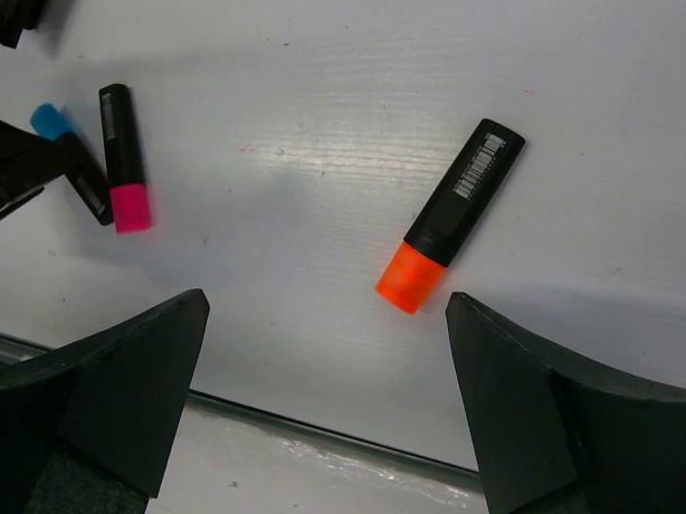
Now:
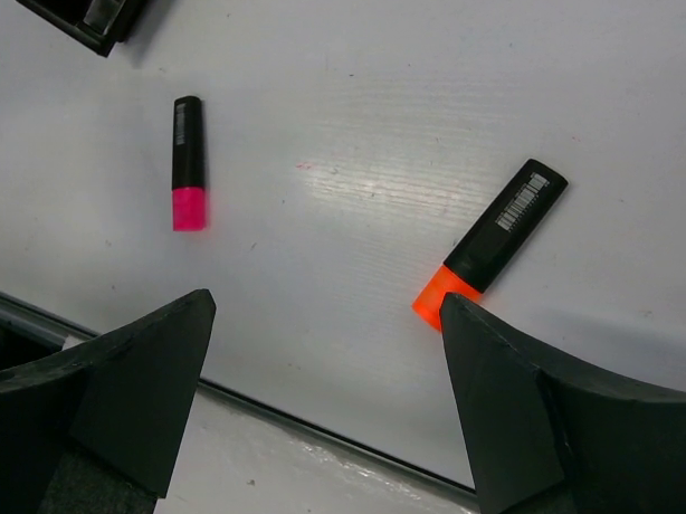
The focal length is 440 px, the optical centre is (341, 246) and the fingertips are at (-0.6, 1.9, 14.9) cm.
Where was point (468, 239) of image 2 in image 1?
[427, 211]
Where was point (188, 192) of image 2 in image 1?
[127, 190]
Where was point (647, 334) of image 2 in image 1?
[618, 293]
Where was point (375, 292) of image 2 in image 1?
[337, 276]
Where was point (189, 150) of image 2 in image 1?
[122, 143]
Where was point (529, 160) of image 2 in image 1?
[482, 120]
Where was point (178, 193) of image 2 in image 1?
[116, 192]
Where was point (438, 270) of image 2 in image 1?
[399, 248]
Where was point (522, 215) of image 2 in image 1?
[480, 180]
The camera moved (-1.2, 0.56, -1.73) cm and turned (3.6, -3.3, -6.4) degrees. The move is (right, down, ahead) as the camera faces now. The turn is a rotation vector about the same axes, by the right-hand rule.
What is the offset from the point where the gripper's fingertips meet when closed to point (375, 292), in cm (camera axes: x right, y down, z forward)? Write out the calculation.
In image 1: (337, 276)
Lens distortion: small
Corrected for the turn = (337, 276) rotated by (-3.6, 3.3, 6.4) degrees = (357, 305)
Shift in x = 357 - 375 = -18 px
Pixels from centre = 357 - 341 = 16 px
Depth = (focal length × move right - pixels from centre × move ahead) / shift = (440 × (-1.2) - 16 × (-1.73)) / (-18) = (-528 - (-27.68)) / (-18) = -500.32 / (-18) = 27.8 cm
Right of the camera = (x - centre x) × depth / focal length = (375 - 341) × 27.8 / 440 = 2.1 cm
Down from the camera = (y - centre y) × depth / focal length = (292 - 246) × 27.8 / 440 = 2.9 cm
Offset = (right, down, depth) - fingertips = (2.1, 2.9, 27.8) - (-0.6, 1.9, 14.9) = (2.7, 1.0, 12.9) cm
Between the fingers? no
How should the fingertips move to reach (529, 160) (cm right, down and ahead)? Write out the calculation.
In image 1: (482, 120)
Lens distortion: small
Corrected for the turn = (482, 120) rotated by (-3.6, 3.3, 6.4) degrees = (520, 165)
Shift in x = 520 - 529 = -9 px, too small to triangulate
Depth by eye ≈ 23.1 cm
Right of the camera = (x - centre x) × depth / focal length = (529 - 341) × 23.1 / 440 = 9.9 cm
Down from the camera = (y - centre y) × depth / focal length = (160 - 246) × 23.1 / 440 = -4.5 cm
Offset = (right, down, depth) - fingertips = (9.9, -4.5, 23.1) - (-0.6, 1.9, 14.9) = (10.5, -6.4, 8.2) cm
Between the fingers? no
